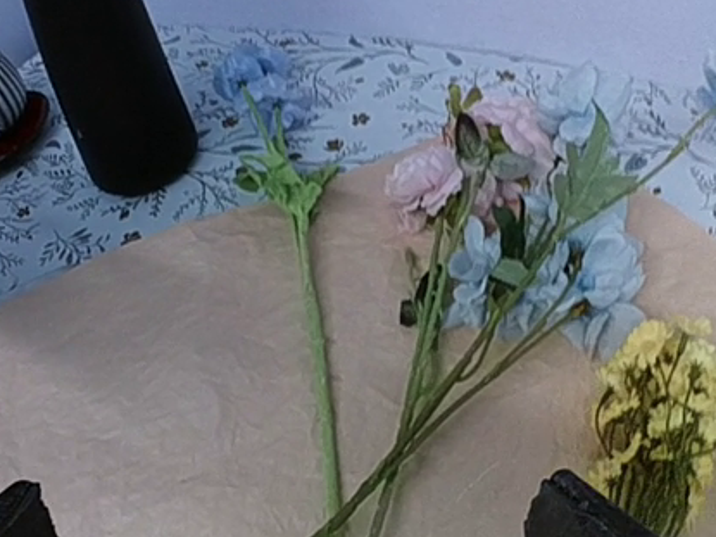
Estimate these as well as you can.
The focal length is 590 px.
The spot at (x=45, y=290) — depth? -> Around 37.9 cm.
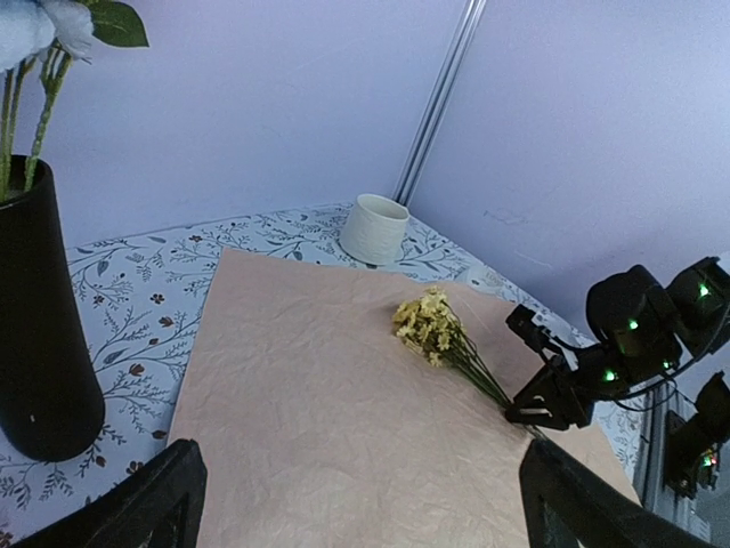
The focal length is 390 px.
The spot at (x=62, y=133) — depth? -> Around 33.0 cm.
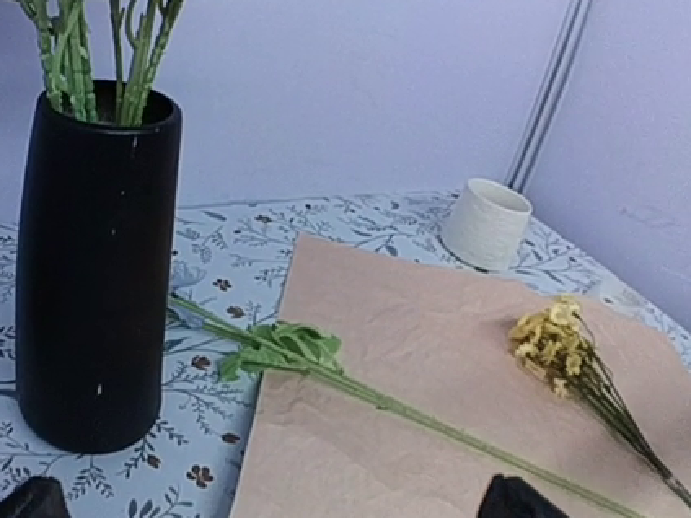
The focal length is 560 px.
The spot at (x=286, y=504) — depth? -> Around 31.9 cm.
